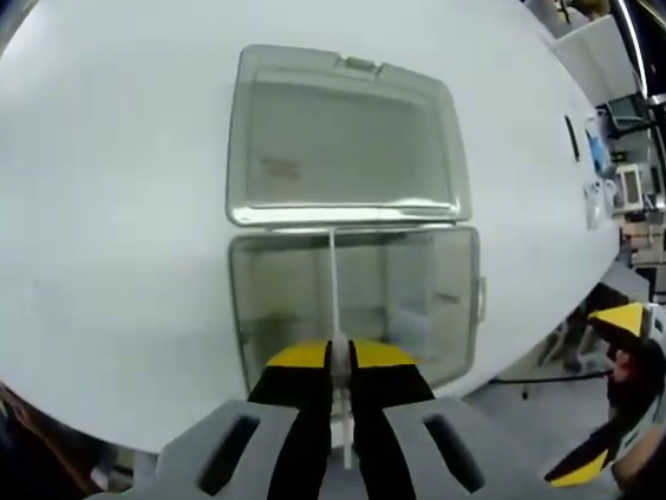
[INFO] estimated depth of the spot at pixel (204, 300) (metres): 0.150
[INFO] depth reading for the thin white plastic divider @ (333, 294) (metres): 0.174
[INFO] range to the spot at pixel (202, 39) (metres): 0.135
[INFO] the spot at pixel (259, 335) distance to camera (metres): 0.161
[INFO] the spot at pixel (282, 259) camera depth (metres): 0.165
[INFO] farther item, the spot at pixel (308, 150) vs the spot at pixel (334, 20): spot at pixel (334, 20)
[INFO] the spot at pixel (468, 164) distance to camera (metres): 0.217
